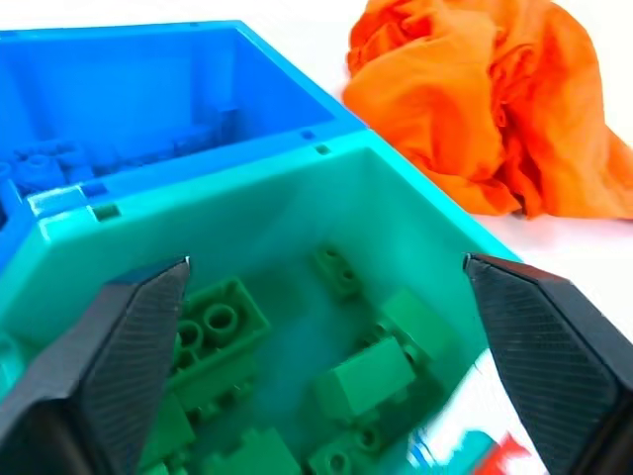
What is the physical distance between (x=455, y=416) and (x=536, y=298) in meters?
0.061

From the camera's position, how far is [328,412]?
0.525ft

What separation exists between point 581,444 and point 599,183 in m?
0.306

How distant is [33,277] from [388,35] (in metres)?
0.323

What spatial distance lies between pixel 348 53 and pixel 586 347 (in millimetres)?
379

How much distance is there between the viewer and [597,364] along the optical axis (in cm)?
5.8

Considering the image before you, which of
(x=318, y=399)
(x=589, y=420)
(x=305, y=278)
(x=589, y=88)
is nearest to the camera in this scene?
(x=589, y=420)

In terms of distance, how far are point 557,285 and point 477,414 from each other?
0.188ft

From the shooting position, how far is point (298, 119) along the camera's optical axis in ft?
0.703

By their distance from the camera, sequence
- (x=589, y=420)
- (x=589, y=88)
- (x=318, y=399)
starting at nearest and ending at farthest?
(x=589, y=420) → (x=318, y=399) → (x=589, y=88)

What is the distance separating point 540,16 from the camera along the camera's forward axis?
28.7 cm

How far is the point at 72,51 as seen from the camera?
7.31 inches

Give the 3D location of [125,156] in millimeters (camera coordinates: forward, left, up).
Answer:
(233, 111, 48)

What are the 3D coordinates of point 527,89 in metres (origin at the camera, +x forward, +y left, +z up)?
(0.297, -0.167, 0.113)

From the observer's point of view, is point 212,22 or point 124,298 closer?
point 124,298

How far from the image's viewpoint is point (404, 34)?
318 millimetres

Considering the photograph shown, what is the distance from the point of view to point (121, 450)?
0.203ft

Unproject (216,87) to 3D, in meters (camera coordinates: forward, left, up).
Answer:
(0.244, 0.059, 0.093)

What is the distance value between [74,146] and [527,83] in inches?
12.42

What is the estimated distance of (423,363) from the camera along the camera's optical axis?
6.58 inches

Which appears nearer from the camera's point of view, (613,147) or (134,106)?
(134,106)

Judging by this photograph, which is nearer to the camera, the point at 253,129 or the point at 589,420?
the point at 589,420

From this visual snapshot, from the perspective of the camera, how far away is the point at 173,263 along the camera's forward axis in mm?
93
